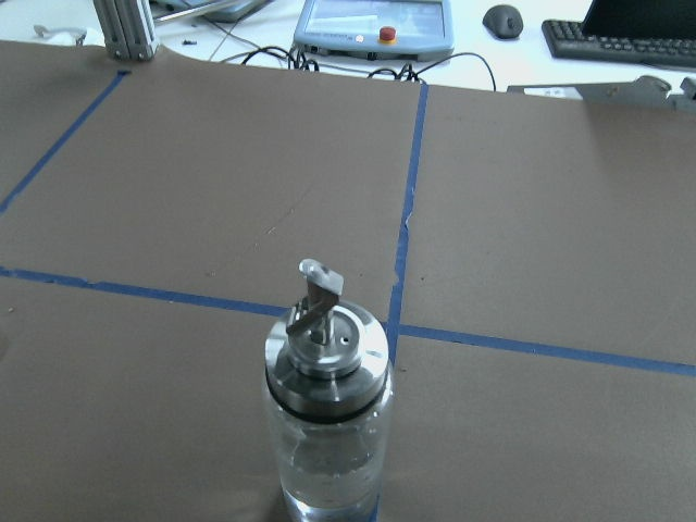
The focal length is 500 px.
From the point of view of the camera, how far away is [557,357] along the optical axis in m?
0.40

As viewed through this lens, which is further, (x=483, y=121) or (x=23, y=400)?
(x=483, y=121)

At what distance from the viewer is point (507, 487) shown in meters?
0.33

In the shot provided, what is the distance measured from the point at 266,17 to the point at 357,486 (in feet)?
3.32

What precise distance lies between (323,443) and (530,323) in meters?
0.26

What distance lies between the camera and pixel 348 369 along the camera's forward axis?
0.637ft

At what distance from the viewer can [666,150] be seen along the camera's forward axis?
0.59m

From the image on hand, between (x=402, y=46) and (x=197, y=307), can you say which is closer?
(x=197, y=307)

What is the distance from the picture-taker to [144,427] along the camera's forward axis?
35.0 centimetres

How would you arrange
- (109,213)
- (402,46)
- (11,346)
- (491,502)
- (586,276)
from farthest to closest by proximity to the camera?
(402,46), (109,213), (586,276), (11,346), (491,502)

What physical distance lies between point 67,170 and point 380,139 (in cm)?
34.3

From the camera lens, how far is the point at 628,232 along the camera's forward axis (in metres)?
0.50

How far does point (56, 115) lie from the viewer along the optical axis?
60.3 centimetres

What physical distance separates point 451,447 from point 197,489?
0.563 ft

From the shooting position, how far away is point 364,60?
92.1 centimetres

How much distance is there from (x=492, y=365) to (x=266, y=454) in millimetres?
181

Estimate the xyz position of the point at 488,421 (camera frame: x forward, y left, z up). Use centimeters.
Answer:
(36.2, -10.0, -11.7)

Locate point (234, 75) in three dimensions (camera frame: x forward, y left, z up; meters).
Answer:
(0.678, 0.155, 0.248)

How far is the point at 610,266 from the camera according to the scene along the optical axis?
46.5 centimetres

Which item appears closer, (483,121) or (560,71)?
(483,121)

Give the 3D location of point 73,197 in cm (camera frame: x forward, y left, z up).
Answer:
(50.7, 27.9, 6.3)

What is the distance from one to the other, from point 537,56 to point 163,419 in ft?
3.03

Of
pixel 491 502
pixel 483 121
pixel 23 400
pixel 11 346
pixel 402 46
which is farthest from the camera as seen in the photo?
pixel 402 46
